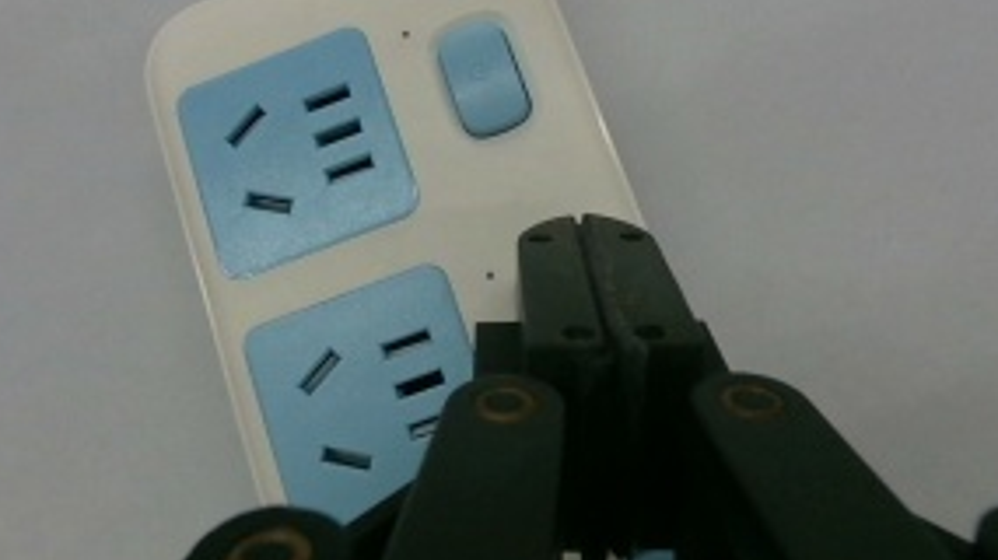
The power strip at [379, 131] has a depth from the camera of 0.121m.
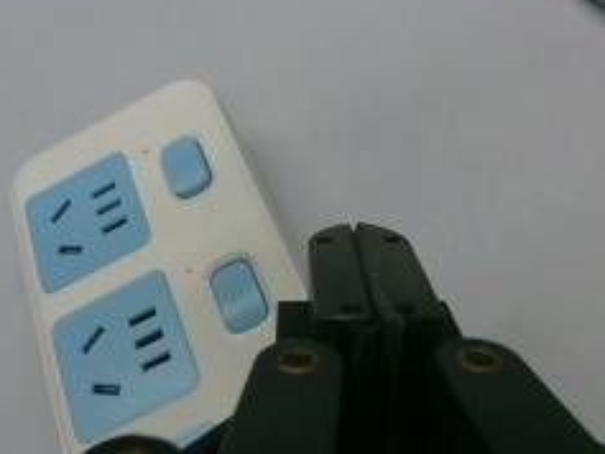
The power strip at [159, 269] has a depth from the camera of 0.146m.
